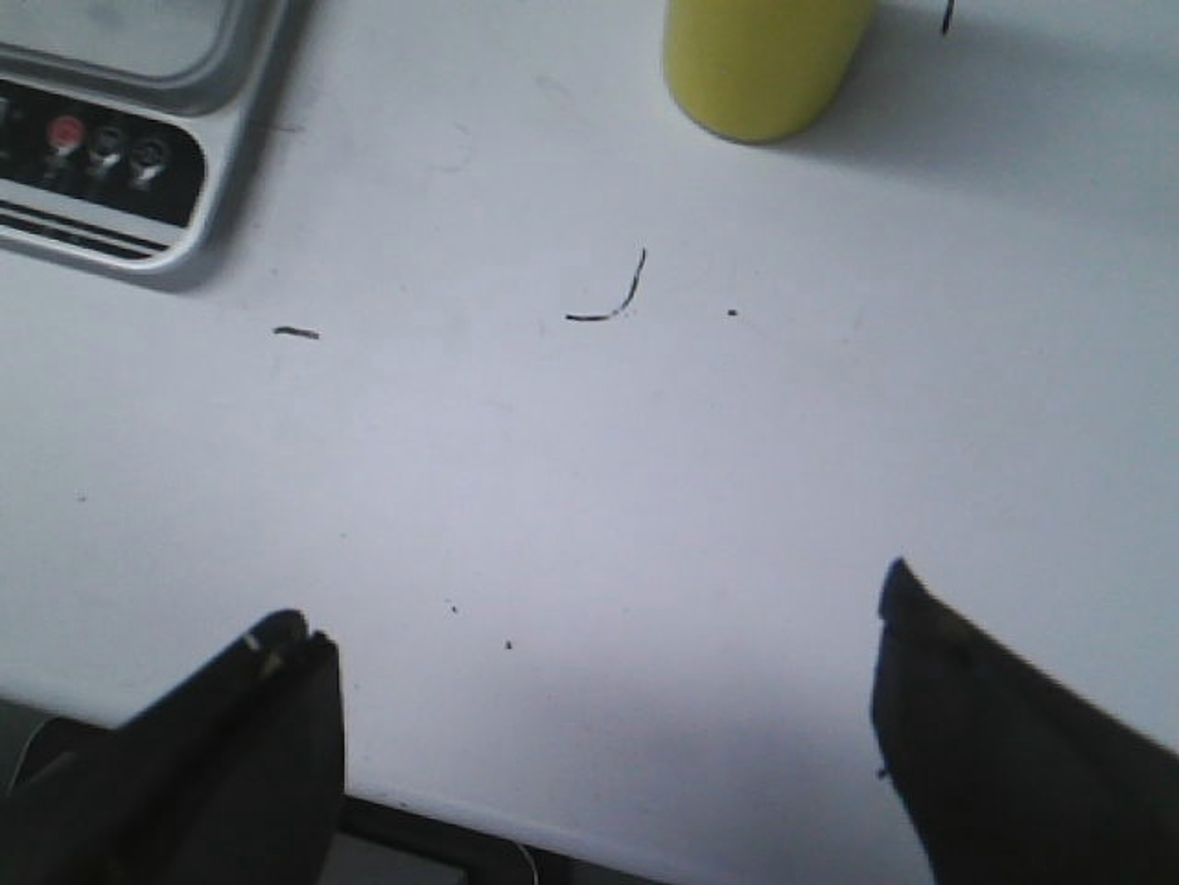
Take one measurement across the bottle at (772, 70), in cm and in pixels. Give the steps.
Physical size ≈ 5.8 cm
Endpoints: (664, 70), (844, 70)
Size in pixels = 844 - 664 = 180 px
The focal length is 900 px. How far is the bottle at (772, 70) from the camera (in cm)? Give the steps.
Distance from the camera = focal length * physical size / size in pixels = 900 * 5.8 / 180 = 29.0 cm
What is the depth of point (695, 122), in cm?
32.1
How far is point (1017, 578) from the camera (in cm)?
29.1
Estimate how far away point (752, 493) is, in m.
0.30
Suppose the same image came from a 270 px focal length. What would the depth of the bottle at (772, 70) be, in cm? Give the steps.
Distance from the camera = focal length * physical size / size in pixels = 270 * 5.8 / 180 = 8.7 cm
